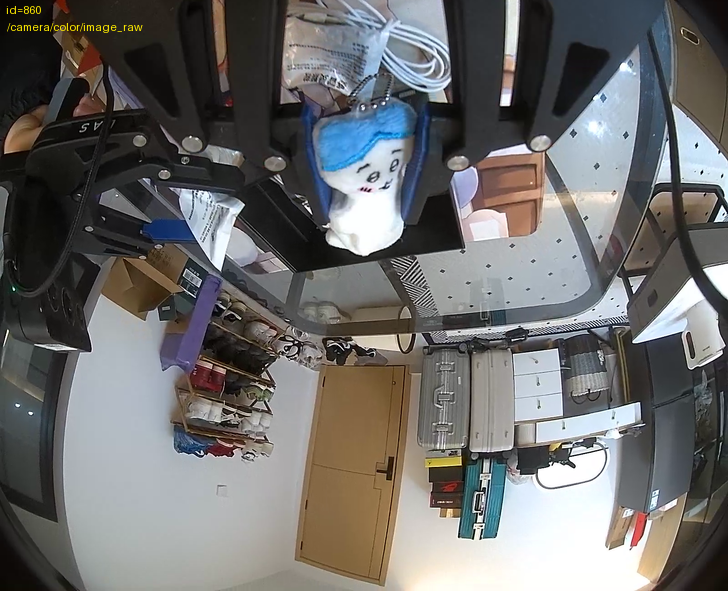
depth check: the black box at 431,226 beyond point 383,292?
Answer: No.
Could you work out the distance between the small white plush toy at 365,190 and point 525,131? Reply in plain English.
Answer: Roughly 58 mm in a straight line.
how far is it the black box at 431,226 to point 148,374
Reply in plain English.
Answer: Estimated: 1679 mm.
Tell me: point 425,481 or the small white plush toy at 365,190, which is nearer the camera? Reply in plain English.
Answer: Should be the small white plush toy at 365,190.
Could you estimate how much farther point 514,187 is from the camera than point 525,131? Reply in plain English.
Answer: Point 514,187 sits 174 mm further back.
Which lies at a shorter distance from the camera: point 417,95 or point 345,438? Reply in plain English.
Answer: Point 417,95 is in front.
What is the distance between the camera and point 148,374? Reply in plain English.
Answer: Its depth is about 1173 mm.
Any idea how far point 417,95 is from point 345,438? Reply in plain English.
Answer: Around 2611 mm.
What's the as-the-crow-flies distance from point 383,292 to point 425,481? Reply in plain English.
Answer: Around 2092 mm, point to point.
